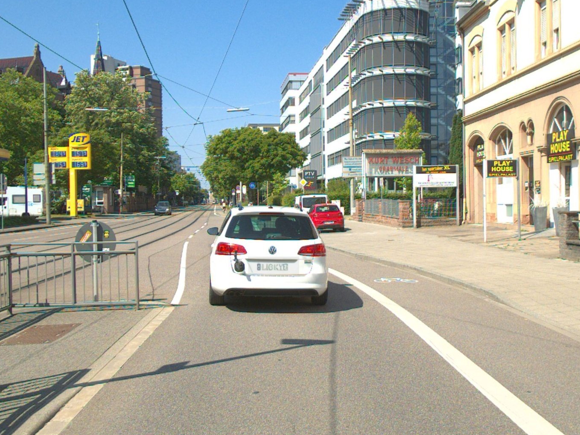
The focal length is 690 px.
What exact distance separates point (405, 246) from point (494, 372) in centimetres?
1573

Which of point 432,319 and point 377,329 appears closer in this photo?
point 377,329

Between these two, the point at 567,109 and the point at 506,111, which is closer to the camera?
the point at 567,109

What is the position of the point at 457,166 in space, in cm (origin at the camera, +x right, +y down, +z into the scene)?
(810, -237, 3328)

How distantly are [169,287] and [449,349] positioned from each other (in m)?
6.29

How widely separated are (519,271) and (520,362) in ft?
25.0

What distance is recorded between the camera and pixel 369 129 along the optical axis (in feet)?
232

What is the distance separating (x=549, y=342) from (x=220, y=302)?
438 cm

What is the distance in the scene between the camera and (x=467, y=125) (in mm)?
32881

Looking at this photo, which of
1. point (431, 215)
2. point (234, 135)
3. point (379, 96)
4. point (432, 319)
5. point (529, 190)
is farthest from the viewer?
point (234, 135)

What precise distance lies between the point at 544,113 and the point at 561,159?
1.95 meters

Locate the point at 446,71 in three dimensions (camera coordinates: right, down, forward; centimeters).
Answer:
(1676, -1492, 7345)

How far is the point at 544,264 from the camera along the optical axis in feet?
48.6

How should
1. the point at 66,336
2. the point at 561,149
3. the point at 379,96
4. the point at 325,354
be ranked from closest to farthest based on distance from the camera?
the point at 325,354, the point at 66,336, the point at 561,149, the point at 379,96

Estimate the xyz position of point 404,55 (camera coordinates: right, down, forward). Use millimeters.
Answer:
(11518, -15467, 68770)

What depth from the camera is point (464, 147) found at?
111 feet

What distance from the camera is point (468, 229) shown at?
27537mm

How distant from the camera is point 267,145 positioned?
238 feet

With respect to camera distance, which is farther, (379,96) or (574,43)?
(379,96)

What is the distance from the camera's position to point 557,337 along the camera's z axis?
7.90 metres

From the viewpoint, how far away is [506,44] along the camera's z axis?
28.0 meters

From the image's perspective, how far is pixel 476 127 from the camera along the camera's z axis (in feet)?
103

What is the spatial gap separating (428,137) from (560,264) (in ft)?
187
